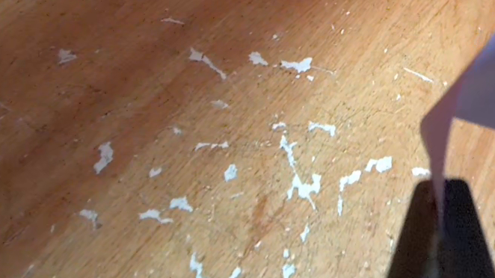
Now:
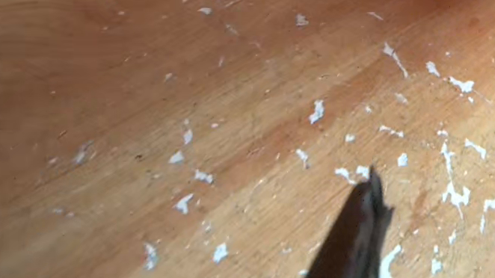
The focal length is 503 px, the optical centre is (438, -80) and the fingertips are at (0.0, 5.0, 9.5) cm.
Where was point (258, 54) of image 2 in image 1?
[3, 115]
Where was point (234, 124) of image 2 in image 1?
out of view
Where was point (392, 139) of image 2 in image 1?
[214, 154]
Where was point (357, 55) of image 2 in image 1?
[152, 74]
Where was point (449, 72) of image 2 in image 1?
[280, 56]
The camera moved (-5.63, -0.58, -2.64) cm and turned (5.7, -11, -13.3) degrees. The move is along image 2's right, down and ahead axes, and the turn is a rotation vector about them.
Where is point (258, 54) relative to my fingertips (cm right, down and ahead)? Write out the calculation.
In image 1: (3, 115)
Lens distortion: small
Without the rotation = (3, 115) rotated by (-5.7, 11, 13.3) degrees = (106, 57)
Shift in x = 106 − 258 = -152 px
Pixels from centre = 106 − 438 = -332 px
Depth = (focal length × move right − pixels from centre × move ahead) ÷ shift = (503 × (-5.63) − (-332) × (-2.64)) ÷ (-152) = (-2831.89 − 876.48) ÷ (-152) = -3708.37 ÷ (-152) = 24.4 cm
Right of the camera ≈ -8.8 cm
Down from the camera ≈ 6.1 cm
Offset = (right, down, depth) − fingertips = (-8.8, 6.1, 24.4) − (0.0, 5.0, 9.5) = (-8.8, 1.1, 14.9) cm
Between the fingers? no
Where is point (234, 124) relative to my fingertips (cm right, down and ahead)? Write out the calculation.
In image 1: out of view, so can't triangulate
Depth by eye ≈ 22.5 cm
Right of the camera ≈ -9.2 cm
Down from the camera ≈ 8.6 cm
Offset = (right, down, depth) − fingertips = (-9.2, 8.6, 22.5) − (0.0, 5.0, 9.5) = (-9.2, 3.6, 13.0) cm
Between the fingers? no
